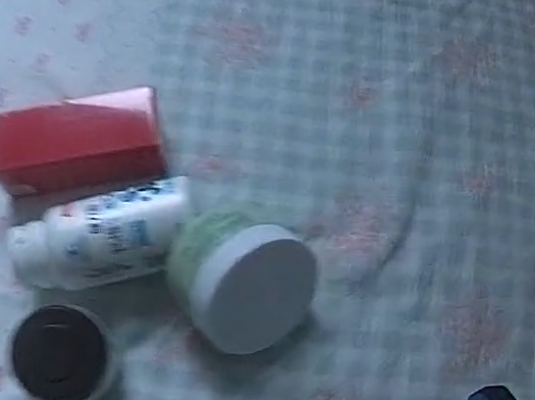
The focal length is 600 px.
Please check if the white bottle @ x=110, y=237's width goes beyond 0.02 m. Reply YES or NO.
YES
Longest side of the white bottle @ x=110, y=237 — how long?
close to 0.098 m
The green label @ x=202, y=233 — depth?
0.292 m from the camera.
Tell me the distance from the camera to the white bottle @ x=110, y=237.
I'd say 0.305 m.
